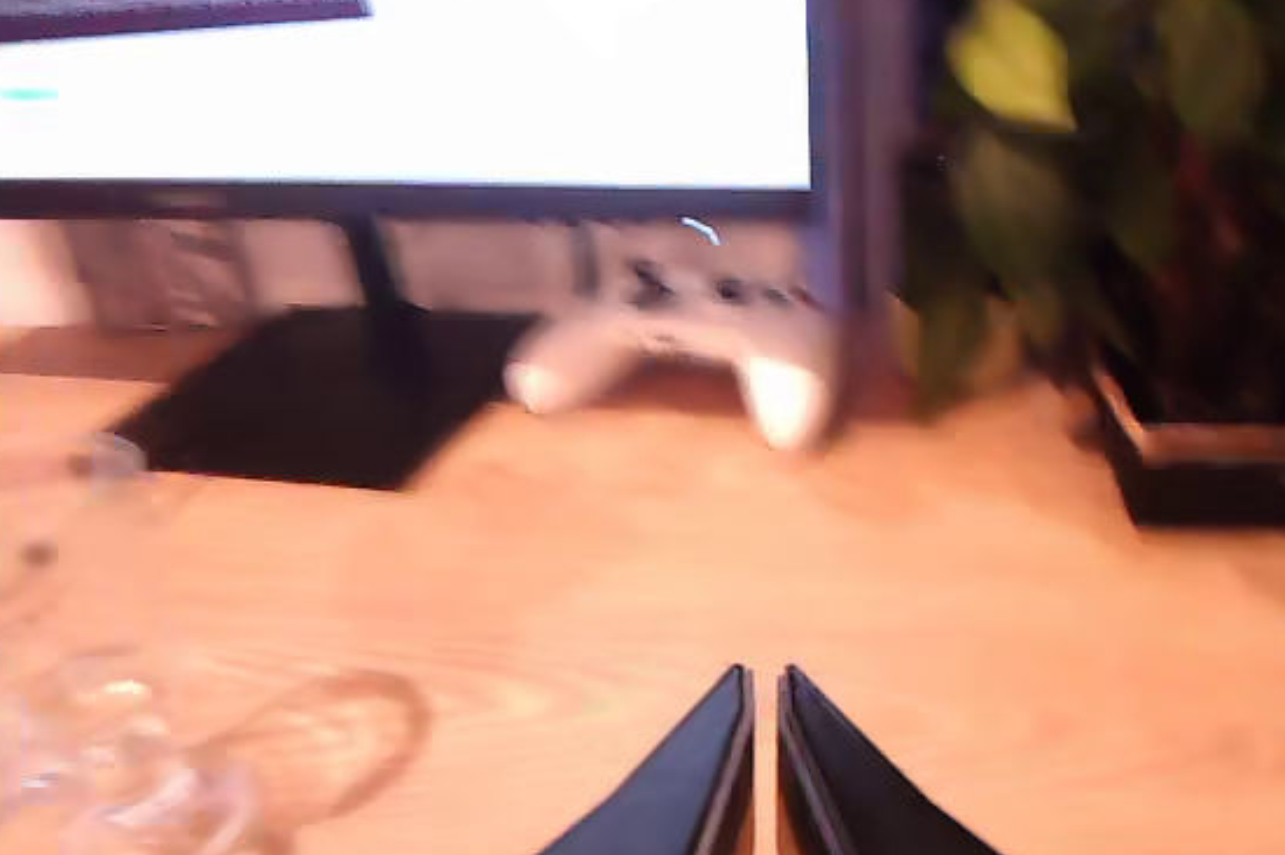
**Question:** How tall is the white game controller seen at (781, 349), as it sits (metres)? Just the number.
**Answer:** 0.049

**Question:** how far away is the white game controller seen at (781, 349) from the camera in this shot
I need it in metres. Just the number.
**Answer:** 0.459

